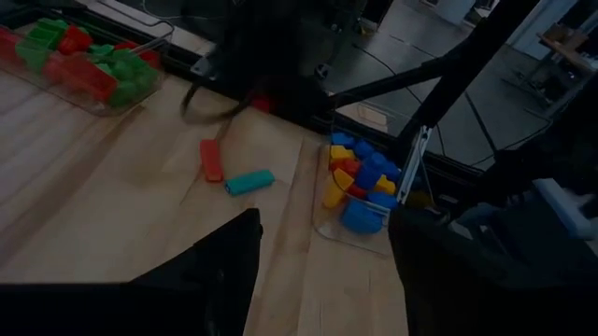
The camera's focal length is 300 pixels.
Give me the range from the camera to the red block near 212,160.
Around 45.7 centimetres.
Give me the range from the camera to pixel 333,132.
Around 61.1 centimetres.
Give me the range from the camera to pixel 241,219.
Around 9.4 centimetres.
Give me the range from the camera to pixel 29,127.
Around 39.2 centimetres.
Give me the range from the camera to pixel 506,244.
Around 114.0 centimetres.
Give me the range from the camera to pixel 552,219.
Around 102.0 centimetres.
